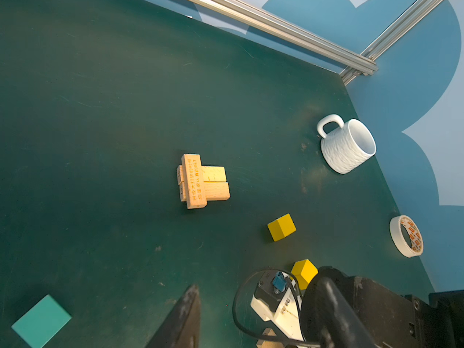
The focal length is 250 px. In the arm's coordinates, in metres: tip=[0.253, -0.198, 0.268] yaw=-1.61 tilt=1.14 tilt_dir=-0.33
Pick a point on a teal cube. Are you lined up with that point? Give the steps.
Teal cube: pixel (46, 318)
Going straight down, the gripper lands at: (130, 318)
Gap right in the picture ~ -0.075 m
Gap up in the picture ~ -0.001 m
Picture right, in the arm's axes = (cos(yaw), sin(yaw)) = (cos(-1.61), sin(-1.61)) = (-0.039, -0.999)
Picture up, in the arm's axes = (-sin(yaw), cos(yaw)) = (0.999, -0.039)
Move = gap right * picture right + gap up * picture up = -0.075 * (-0.039, -0.999) + (-0.001) * (0.999, -0.039) = (0.002, 0.075) m
Target = tip + move = (0.253, -0.198) + (0.002, 0.075) = (0.255, -0.123) m
Length of the move = sqrt(0.002**2 + 0.075**2) = 0.075 m
Lined up (within 0.02 m)? 0.075 >= 0.02, so no
